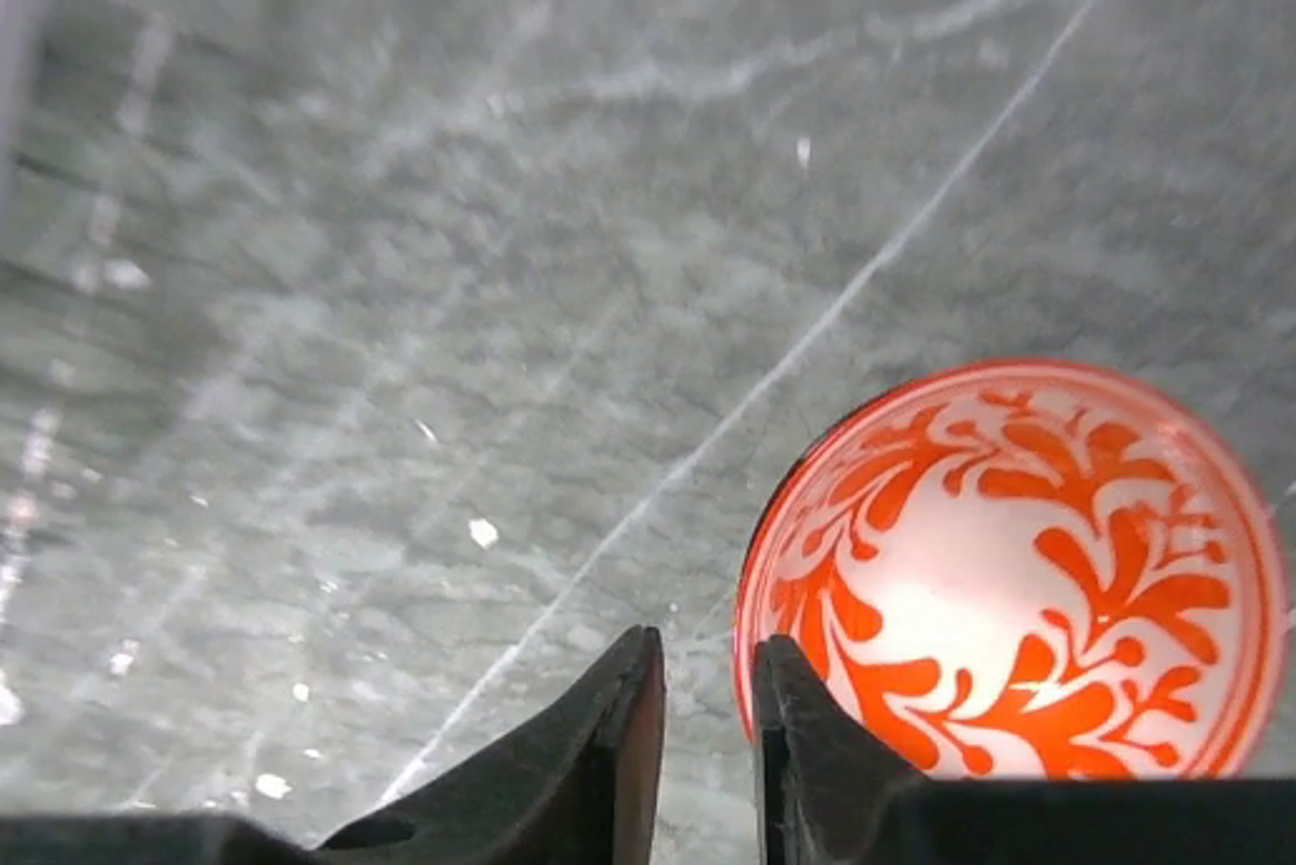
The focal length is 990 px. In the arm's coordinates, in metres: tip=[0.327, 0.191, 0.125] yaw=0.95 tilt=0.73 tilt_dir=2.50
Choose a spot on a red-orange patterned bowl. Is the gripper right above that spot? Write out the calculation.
Red-orange patterned bowl: at (1019, 562)
Going straight down, the gripper lands at: (726, 527)
Offset right in the picture: about 0.072 m
Offset up in the picture: about -0.004 m
Picture right, in the arm's axes = (cos(yaw), sin(yaw)) = (cos(0.95), sin(0.95)) = (0.582, 0.813)
Picture up, in the arm's axes = (-sin(yaw), cos(yaw)) = (-0.813, 0.582)
Move = offset right * picture right + offset up * picture up = 0.072 * (0.582, 0.813) + (-0.004) * (-0.813, 0.582) = (0.045, 0.056) m
Goal = tip + move = (0.327, 0.191) + (0.045, 0.056) = (0.372, 0.247) m
Distance to move = sqrt(0.045^2 + 0.056^2) = 0.072 m
Lined up (within 0.02 m)? 0.072 >= 0.02, so no
